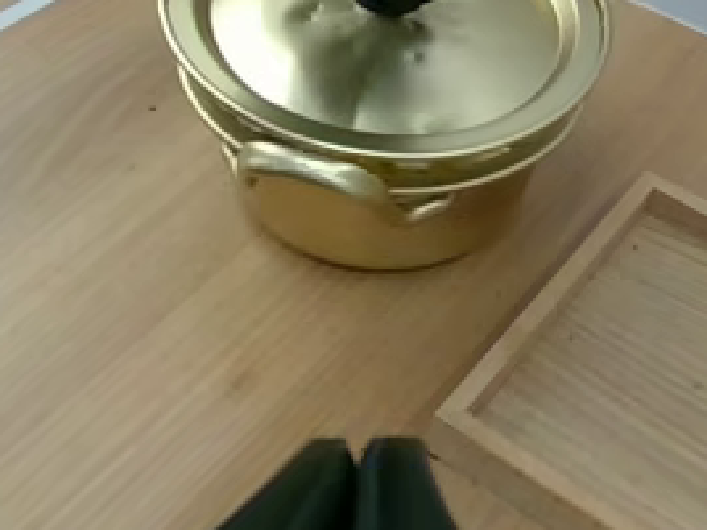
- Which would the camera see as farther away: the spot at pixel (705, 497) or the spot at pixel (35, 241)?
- The spot at pixel (35, 241).
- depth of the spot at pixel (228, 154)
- ~38 centimeters.
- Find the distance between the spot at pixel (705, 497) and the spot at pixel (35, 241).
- ~28 centimeters.
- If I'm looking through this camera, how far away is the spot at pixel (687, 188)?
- ~46 centimeters.
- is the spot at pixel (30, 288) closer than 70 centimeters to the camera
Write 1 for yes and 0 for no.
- 1
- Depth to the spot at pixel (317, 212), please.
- ~39 centimeters.
